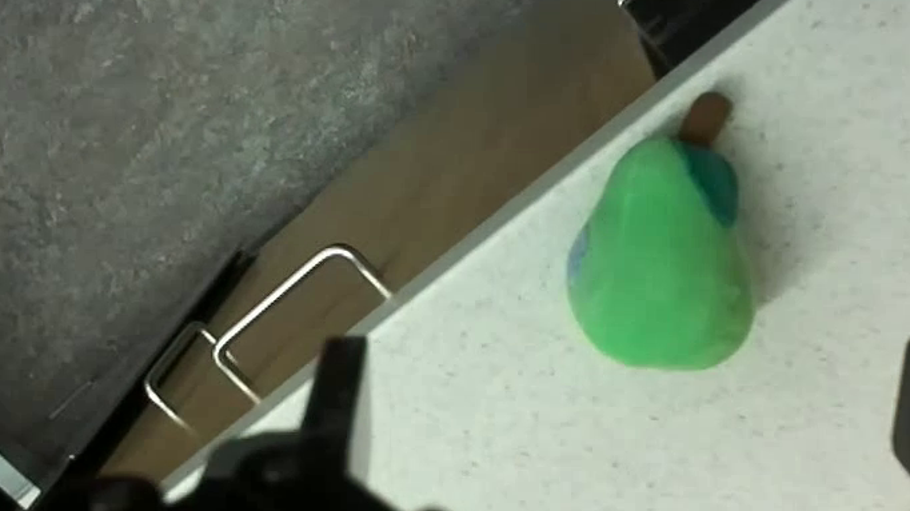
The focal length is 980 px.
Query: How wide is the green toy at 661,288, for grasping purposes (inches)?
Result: 2.1 in, roughly.
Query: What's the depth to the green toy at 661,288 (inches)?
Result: Roughly 12.1 in from the viewpoint.
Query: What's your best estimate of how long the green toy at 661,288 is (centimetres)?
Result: I'd say 7.4 cm.
